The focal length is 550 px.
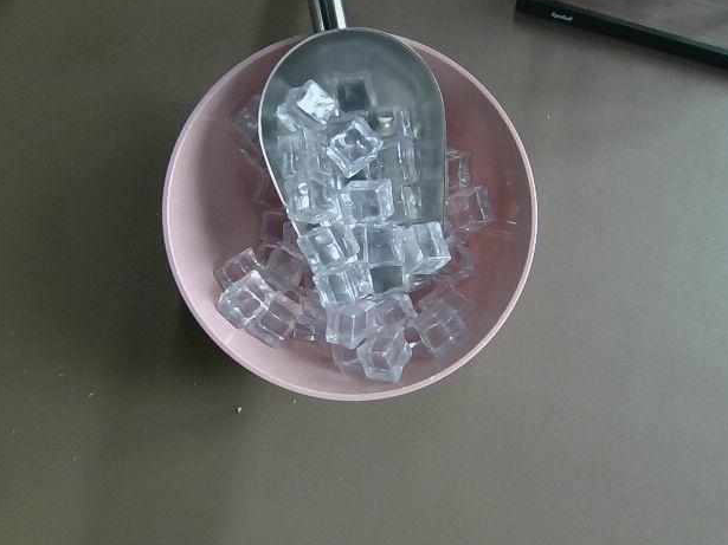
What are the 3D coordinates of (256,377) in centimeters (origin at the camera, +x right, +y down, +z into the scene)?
(-7.4, 7.2, 37.6)

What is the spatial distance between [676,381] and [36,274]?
0.456 metres

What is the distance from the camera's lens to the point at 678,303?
402 mm

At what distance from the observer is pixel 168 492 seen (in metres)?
0.366

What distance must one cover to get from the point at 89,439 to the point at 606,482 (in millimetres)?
358

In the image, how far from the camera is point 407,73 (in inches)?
11.40

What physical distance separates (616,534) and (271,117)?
36.5cm

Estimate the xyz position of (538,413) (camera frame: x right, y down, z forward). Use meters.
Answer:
(0.123, 0.100, 0.388)

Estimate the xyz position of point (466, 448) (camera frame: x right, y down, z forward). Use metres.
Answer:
(0.072, 0.123, 0.383)

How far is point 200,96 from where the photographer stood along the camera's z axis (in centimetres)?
38.6

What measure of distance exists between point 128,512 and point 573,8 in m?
0.470

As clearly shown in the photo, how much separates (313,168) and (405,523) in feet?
0.816

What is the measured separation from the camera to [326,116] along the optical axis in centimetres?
29.6

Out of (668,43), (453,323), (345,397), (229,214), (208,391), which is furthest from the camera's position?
(668,43)

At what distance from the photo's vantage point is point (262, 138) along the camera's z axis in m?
0.291

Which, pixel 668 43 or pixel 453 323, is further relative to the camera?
pixel 668 43

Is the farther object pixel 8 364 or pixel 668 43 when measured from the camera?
pixel 668 43

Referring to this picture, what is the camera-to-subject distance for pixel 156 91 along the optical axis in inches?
15.11

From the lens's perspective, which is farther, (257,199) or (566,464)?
(566,464)

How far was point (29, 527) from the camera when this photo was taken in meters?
0.358

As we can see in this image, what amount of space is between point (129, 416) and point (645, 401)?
0.361 meters

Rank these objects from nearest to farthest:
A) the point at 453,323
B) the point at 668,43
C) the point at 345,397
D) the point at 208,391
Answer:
1. the point at 345,397
2. the point at 453,323
3. the point at 208,391
4. the point at 668,43

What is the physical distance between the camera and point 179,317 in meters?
0.375
